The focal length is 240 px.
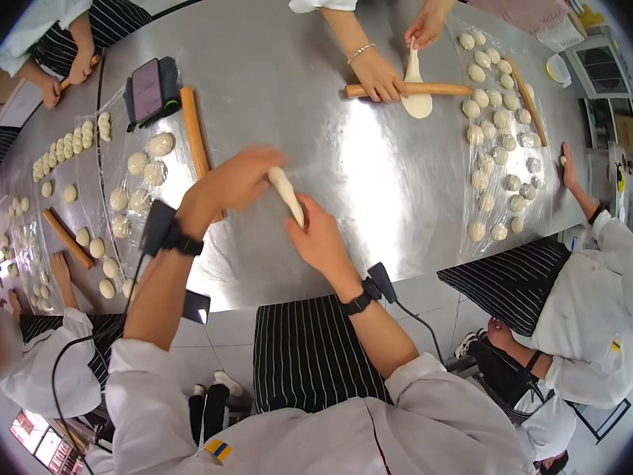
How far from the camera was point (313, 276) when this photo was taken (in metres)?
0.51

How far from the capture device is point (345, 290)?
1.276 feet

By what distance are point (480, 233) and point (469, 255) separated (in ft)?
0.22

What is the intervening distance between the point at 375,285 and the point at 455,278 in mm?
756

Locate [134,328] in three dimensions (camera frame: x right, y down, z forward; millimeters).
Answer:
(-242, 120, 237)

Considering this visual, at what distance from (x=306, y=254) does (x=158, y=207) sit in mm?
238

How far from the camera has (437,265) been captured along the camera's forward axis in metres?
0.55

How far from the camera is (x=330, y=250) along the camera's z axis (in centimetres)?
39.3

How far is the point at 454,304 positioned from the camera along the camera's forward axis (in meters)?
1.59

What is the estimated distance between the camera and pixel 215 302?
0.56 metres

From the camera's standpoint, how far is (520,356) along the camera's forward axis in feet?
1.80

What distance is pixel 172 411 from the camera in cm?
19.2

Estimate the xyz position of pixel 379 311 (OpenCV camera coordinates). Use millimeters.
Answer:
(106, 124, 387)

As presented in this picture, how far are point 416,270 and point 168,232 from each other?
20.40 inches

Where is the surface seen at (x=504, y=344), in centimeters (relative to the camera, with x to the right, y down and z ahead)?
(68.8, 38.7, 62.0)

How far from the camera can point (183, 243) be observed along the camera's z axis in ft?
0.92
